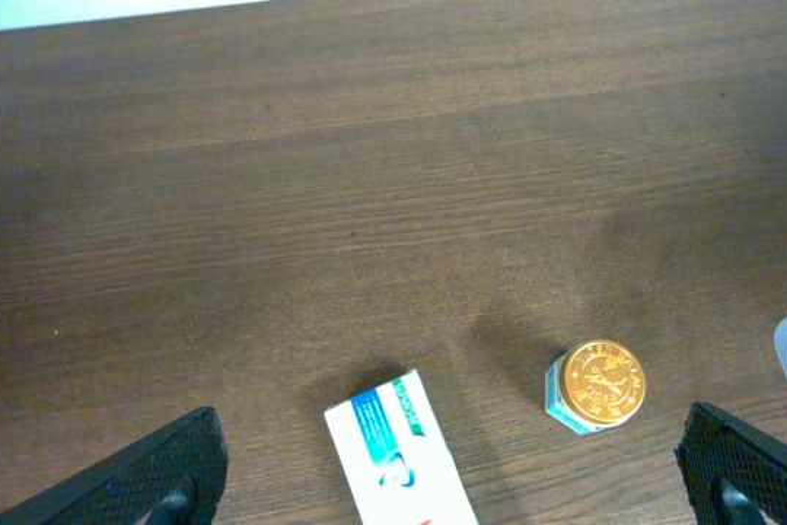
Which way should the wrist camera pan, left or right, to push the jar lid out of the image soonest?
(A) left
(B) right
(A) left
If the image were rotated 180 degrees, which side would the jar lid be on, right or left?
(A) right
(B) left
(B) left
